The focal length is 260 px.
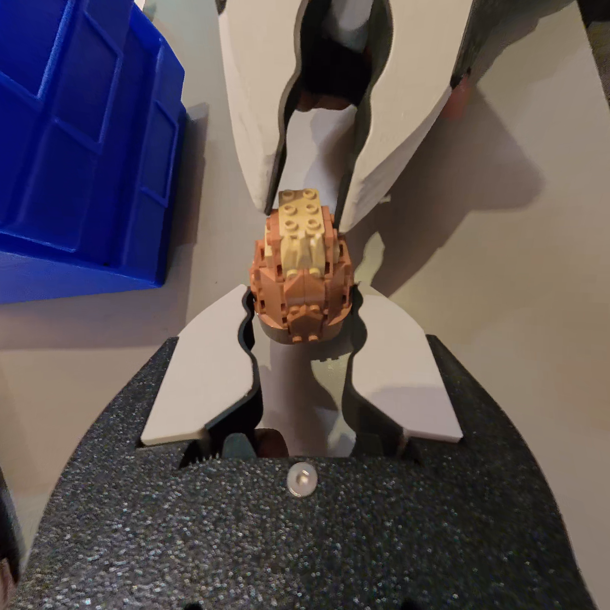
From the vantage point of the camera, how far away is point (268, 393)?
16.7 cm

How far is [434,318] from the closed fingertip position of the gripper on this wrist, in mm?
79

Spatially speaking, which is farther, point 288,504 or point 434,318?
point 434,318

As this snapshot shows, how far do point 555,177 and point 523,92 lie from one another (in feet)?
0.218

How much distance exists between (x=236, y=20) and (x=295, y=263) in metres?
0.073

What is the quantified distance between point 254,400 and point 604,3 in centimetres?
33.9

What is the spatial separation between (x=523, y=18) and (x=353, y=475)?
0.304m

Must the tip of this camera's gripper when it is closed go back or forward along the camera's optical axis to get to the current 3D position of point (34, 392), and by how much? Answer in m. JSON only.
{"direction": "forward", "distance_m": 0.078}

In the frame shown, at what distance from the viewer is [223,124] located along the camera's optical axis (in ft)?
0.782

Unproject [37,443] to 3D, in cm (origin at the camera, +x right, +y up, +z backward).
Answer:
(-21.8, -11.3, -20.8)

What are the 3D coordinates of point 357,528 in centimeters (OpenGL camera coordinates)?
(0.9, -3.8, -4.3)

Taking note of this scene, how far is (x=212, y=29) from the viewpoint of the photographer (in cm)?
27.8

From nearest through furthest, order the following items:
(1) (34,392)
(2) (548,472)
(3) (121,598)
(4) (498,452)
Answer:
(3) (121,598)
(4) (498,452)
(2) (548,472)
(1) (34,392)

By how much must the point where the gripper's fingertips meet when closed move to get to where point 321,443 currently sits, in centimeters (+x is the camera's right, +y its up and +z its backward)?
(1.0, -9.2, -0.7)

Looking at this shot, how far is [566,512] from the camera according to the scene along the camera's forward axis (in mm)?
117

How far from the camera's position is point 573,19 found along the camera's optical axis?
0.556 ft

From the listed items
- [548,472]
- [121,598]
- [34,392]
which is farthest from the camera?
[34,392]

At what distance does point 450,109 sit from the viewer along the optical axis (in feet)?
0.587

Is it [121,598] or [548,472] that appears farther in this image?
[548,472]

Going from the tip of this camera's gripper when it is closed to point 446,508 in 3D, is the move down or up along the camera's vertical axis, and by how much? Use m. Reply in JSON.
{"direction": "down", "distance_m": 0.046}

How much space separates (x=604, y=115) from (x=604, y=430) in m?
0.177

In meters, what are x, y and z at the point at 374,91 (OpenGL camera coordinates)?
(0.022, 0.068, -0.081)

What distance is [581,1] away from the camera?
0.586ft

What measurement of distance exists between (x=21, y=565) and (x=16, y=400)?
12.2cm

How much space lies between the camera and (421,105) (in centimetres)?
8.2

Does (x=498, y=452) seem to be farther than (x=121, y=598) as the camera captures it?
Yes

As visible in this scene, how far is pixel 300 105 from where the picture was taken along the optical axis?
0.420 feet
